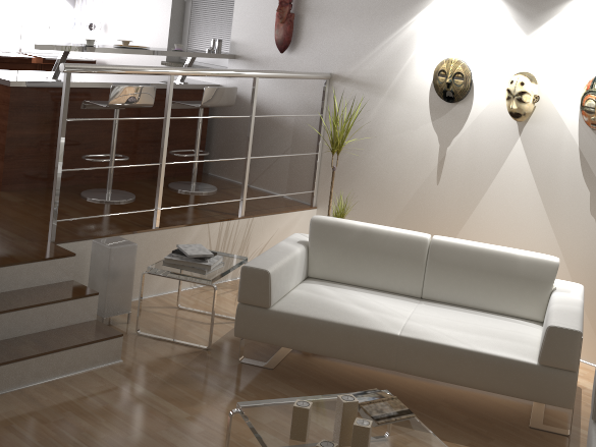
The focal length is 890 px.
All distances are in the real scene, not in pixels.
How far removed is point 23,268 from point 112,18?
4.29 m

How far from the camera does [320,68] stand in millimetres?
6868

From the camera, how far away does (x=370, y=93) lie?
6.55m

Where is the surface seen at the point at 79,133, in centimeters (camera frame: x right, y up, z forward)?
(-164, 68, 682)

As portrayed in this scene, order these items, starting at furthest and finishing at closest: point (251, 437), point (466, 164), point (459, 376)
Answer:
point (466, 164)
point (459, 376)
point (251, 437)

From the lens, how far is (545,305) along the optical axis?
5.01 metres

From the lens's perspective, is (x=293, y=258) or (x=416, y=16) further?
(x=416, y=16)

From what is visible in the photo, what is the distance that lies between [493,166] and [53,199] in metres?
2.79

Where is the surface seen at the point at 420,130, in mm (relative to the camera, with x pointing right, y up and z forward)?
(865, 649, 6283)

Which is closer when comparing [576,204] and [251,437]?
[251,437]

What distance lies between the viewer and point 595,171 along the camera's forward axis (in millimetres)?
5420

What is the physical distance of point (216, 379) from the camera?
4896 millimetres

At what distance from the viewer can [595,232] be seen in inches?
216

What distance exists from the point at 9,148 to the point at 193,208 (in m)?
1.36

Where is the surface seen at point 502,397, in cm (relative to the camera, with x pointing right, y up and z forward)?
(111, -92, 501)

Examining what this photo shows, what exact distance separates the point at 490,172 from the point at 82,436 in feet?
10.1

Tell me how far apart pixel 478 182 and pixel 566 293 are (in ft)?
4.17

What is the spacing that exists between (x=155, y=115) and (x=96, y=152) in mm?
596

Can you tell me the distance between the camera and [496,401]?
195 inches

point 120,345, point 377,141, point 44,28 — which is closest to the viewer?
point 120,345

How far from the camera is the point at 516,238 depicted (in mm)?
5861

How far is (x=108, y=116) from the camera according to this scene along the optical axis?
6963 millimetres

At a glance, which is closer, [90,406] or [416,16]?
[90,406]
